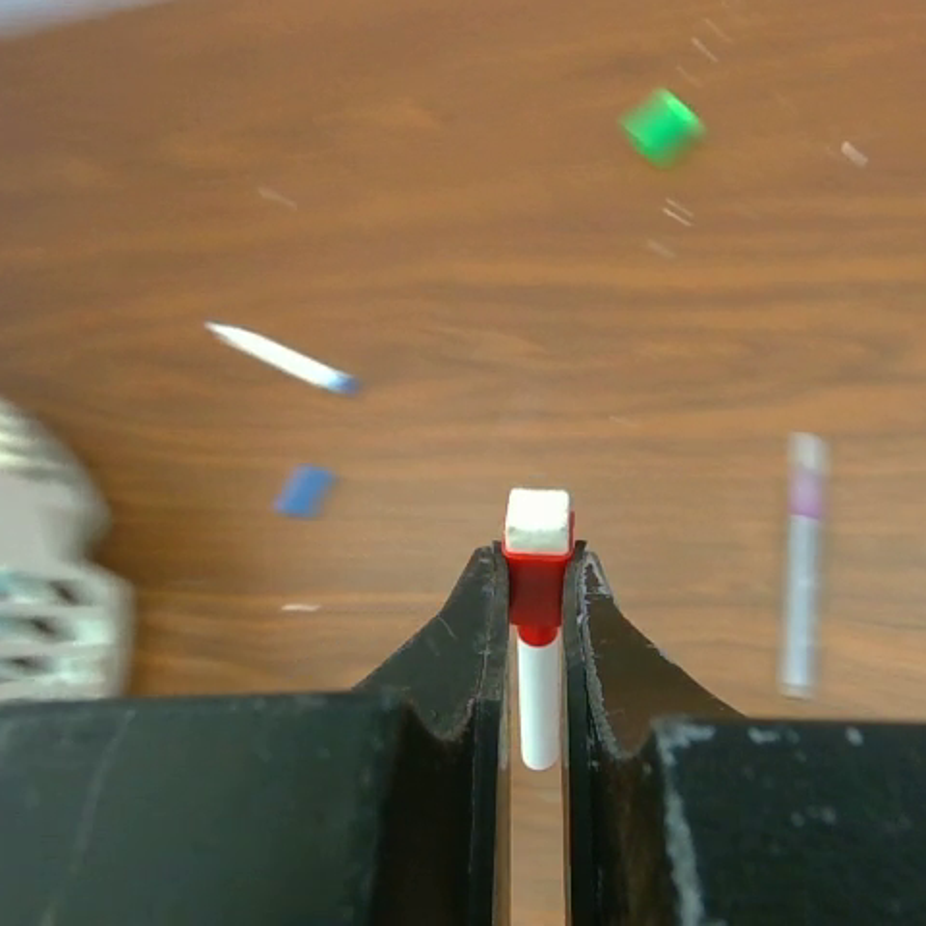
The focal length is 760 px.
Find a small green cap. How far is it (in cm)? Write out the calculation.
Pixel: (658, 126)
Opposite edges: (637, 149), (685, 105)
Size in the image = sqrt((685 - 637)^2 + (149 - 105)^2) = 65 px
Physical size: about 3.4 cm
Depth = focal length * physical size / size in the image = 760 * 3.4 / 65 = 39.8 cm
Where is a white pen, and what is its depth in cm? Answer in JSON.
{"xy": [311, 371], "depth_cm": 45.3}
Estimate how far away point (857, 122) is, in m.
0.390
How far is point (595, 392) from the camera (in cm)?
40.0
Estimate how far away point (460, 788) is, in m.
0.045
